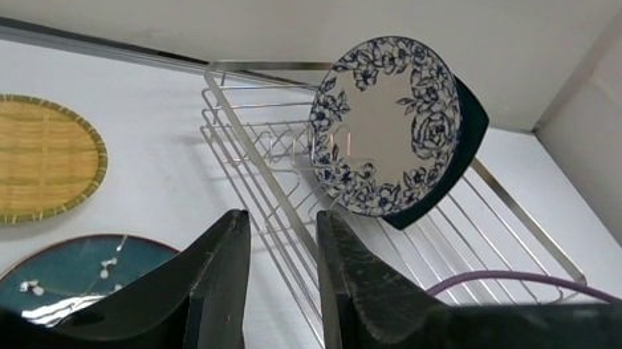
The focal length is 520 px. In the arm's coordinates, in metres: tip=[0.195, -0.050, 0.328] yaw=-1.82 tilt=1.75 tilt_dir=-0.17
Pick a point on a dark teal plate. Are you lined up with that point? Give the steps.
Dark teal plate: pixel (72, 274)
Where the gripper would land if it went straight down: below the image
Error right in the image ≈ -0.090 m
Error up in the image ≈ 0.182 m
Image right, in the arm's axes = (cos(yaw), sin(yaw)) = (cos(-1.82), sin(-1.82)) = (-0.247, -0.969)
Image up, in the arm's axes = (-sin(yaw), cos(yaw)) = (0.969, -0.247)
Move = error right × image right + error up × image up = -0.090 × (-0.247, -0.969) + 0.182 × (0.969, -0.247) = (0.199, 0.042) m
Goal = tip + move = (0.195, -0.050) + (0.199, 0.042) = (0.394, -0.008) m
Distance to move = √(0.199² + 0.042²) = 0.203 m
Lined up (within 0.02 m)? 0.203 ≥ 0.02, so no
